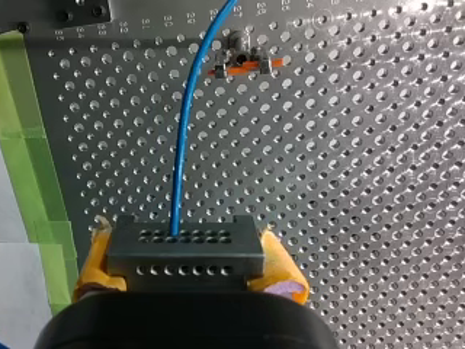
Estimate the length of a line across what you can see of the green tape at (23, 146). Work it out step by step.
Actual size ~ 5.1 cm
Edge pixels: (8, 177), (53, 164)
Size in pixels = sqrt((53 - 8)**2 + (177 - 164)**2) = 47 px
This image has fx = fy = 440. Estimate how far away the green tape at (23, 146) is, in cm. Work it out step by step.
Depth = focal length * actual size / size in pixels = 440 * 5.1 / 47 = 47.7 cm
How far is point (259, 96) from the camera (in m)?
0.399
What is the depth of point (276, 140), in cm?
41.6
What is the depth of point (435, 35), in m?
0.365
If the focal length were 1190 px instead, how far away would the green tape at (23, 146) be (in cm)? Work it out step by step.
Depth = focal length * actual size / size in pixels = 1190 * 5.1 / 47 = 129.1 cm
